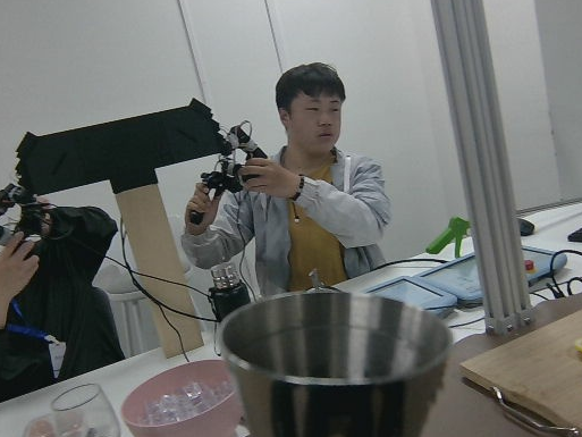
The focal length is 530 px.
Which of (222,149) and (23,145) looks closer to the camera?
(23,145)

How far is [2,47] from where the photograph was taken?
2.162 metres

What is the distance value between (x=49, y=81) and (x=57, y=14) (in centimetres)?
28.5

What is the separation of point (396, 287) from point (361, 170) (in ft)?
1.426

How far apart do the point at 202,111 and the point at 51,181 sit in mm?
354

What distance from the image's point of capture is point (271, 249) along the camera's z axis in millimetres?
1650

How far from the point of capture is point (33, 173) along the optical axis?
1082 millimetres

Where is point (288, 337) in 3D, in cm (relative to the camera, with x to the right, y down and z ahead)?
(-0.1, 2.9, 12.8)

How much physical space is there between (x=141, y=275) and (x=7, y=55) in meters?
1.530

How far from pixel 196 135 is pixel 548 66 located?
1.930 m

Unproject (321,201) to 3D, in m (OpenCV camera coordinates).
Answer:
(0.078, -0.044, 1.354)

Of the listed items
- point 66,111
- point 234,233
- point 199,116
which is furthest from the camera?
point 66,111

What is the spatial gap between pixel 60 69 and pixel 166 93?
45.4 centimetres

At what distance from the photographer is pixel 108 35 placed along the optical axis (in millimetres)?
2320

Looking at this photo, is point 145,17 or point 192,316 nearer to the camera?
point 192,316

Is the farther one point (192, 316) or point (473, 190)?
point (192, 316)

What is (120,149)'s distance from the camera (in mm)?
1131

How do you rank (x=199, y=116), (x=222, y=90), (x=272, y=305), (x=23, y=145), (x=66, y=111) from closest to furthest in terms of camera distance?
(x=272, y=305)
(x=23, y=145)
(x=199, y=116)
(x=66, y=111)
(x=222, y=90)

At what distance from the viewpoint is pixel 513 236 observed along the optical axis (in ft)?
2.434

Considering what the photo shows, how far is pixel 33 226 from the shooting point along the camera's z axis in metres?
1.173

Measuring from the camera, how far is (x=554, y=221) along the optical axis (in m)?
1.572

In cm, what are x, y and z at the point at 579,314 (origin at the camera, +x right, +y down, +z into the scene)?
(39.9, 13.4, 73.2)

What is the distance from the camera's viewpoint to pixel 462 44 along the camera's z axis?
692mm
